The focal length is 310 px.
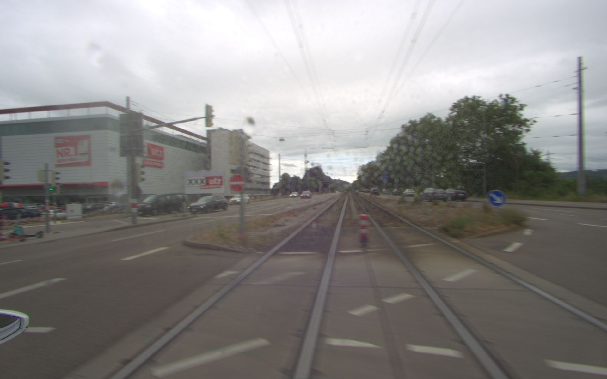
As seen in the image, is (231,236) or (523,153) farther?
(523,153)

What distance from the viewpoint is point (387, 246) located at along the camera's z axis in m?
8.14

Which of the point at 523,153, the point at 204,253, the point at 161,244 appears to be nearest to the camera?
the point at 204,253

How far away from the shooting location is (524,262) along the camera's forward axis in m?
6.09

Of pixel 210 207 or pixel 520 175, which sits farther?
pixel 520 175

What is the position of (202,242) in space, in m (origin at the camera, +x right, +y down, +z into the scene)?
(-2.83, 1.27, 8.67)

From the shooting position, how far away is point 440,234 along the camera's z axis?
10.1 metres

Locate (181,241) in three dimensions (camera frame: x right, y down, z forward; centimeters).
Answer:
(-387, 140, 983)

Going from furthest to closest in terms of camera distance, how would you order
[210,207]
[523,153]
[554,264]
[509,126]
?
1. [509,126]
2. [523,153]
3. [210,207]
4. [554,264]

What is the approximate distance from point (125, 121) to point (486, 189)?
42.3 meters

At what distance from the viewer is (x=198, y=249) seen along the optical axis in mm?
8163

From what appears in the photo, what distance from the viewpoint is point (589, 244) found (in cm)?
796

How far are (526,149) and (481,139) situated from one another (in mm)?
5900

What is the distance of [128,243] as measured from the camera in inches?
390

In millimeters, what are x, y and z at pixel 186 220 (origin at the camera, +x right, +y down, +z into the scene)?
(-7263, 1484, 19179)

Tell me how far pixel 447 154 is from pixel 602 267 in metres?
47.4

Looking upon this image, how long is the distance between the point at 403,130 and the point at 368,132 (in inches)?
2007

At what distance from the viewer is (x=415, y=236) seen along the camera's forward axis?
9721 millimetres

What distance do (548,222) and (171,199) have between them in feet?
94.3

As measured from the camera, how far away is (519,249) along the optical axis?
7.39 m

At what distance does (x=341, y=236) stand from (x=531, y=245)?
5077 mm

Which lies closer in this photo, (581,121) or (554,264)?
(554,264)

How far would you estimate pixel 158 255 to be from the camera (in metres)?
7.65
